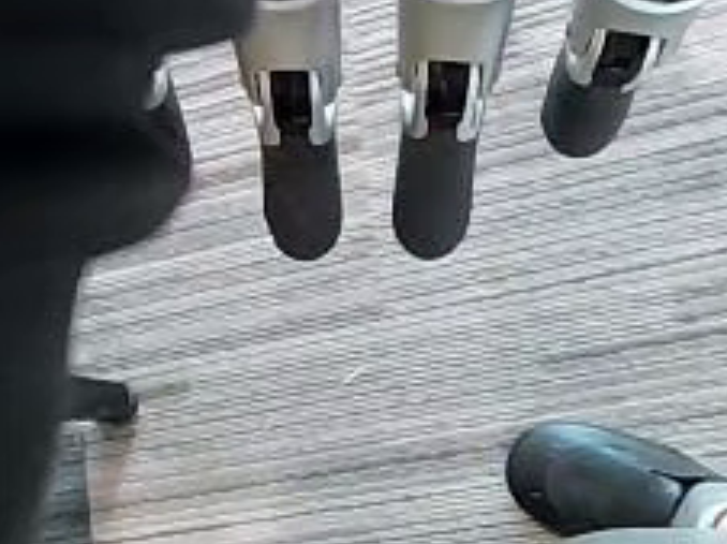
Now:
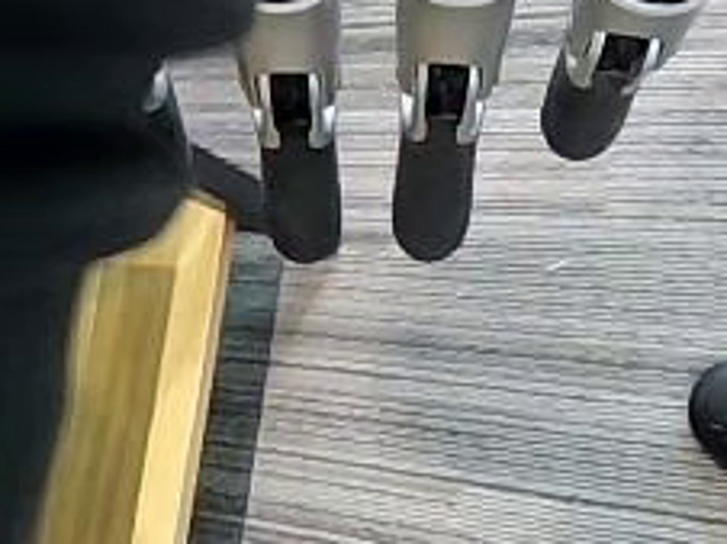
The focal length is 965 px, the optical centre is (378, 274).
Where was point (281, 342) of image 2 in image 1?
[101, 520]
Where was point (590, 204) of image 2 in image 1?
[370, 308]
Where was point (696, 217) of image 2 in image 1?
[469, 297]
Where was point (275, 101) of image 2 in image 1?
on the gripper
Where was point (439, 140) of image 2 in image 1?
on the gripper
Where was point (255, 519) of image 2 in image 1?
out of view
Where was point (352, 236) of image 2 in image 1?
[149, 393]
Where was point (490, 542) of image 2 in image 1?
out of view
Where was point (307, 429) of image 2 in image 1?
out of view
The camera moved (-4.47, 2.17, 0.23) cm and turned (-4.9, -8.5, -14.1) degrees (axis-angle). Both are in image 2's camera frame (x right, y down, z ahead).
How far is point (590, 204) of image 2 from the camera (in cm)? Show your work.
In image 1: (370, 308)
Lens distortion: small
Corrected for the turn = (370, 308) rotated by (4.9, 8.5, 14.1) degrees = (515, 241)
Shift in x = 515 - 590 = -75 px
Pixels from centre = 515 - 378 = 137 px
Depth = (focal length × move right - pixels from centre × move ahead) / shift = (965 × (-4.47) - 137 × 0.23) / (-75) = (-4313.55 - 31.51) / (-75) = -4345.06 / (-75) = 57.9 cm
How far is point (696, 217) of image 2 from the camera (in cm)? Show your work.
In image 1: (469, 297)
Lens distortion: small
Corrected for the turn = (469, 297) rotated by (4.9, 8.5, 14.1) degrees = (617, 255)
Shift in x = 617 - 696 = -79 px
Pixels from centre = 617 - 378 = 239 px
Depth = (focal length × move right - pixels from centre × move ahead) / shift = (965 × (-4.47) - 239 × 0.23) / (-79) = (-4313.55 - 54.97) / (-79) = -4368.52 / (-79) = 55.3 cm
